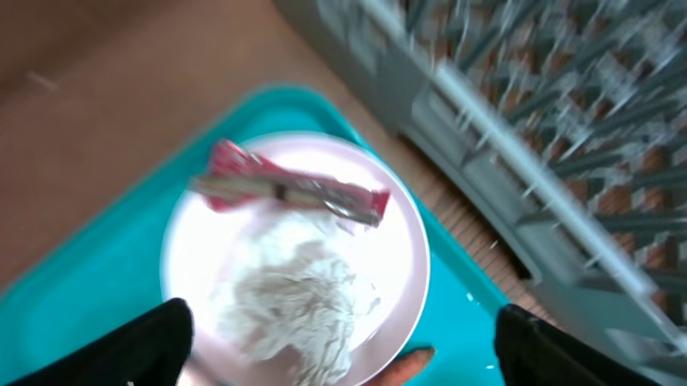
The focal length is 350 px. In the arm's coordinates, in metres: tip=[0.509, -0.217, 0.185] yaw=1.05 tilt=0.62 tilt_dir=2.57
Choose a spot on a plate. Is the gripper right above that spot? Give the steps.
Plate: at (204, 231)
Where the gripper would land: (333, 274)
Error right in the picture ~ -0.097 m
Error up in the picture ~ 0.031 m
Picture right, in the arm's axes = (cos(yaw), sin(yaw)) = (cos(1.05), sin(1.05)) = (0.498, 0.867)
Picture up, in the arm's axes = (-sin(yaw), cos(yaw)) = (-0.867, 0.498)
Move = error right * picture right + error up * picture up = -0.097 * (0.498, 0.867) + 0.031 * (-0.867, 0.498) = (-0.075, -0.069) m
Target = tip + move = (0.509, -0.217) + (-0.075, -0.069) = (0.434, -0.286) m
Length of the move = sqrt((-0.075)**2 + (-0.069)**2) = 0.102 m
Lined up (within 0.02 m)? 0.102 >= 0.02, so no
